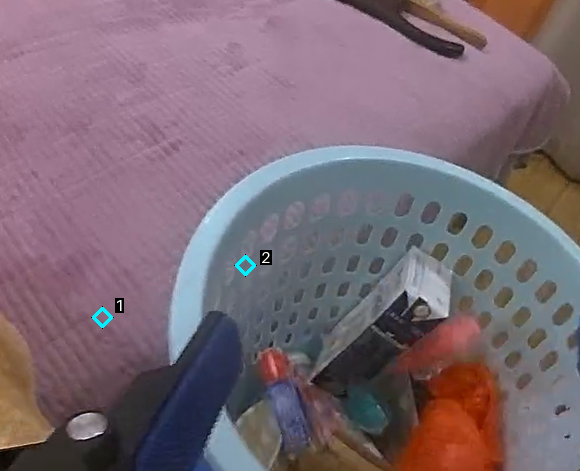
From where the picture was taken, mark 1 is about 40.2 cm away.
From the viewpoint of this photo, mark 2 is 30.2 cm away.
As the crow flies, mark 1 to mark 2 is 16.7 cm.
